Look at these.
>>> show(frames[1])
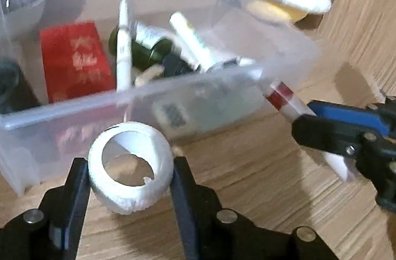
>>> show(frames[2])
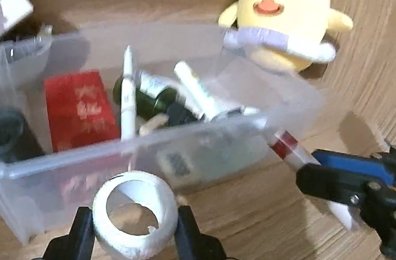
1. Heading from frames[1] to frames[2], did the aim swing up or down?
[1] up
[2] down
[1] up
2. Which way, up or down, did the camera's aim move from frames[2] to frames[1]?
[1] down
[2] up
[1] down
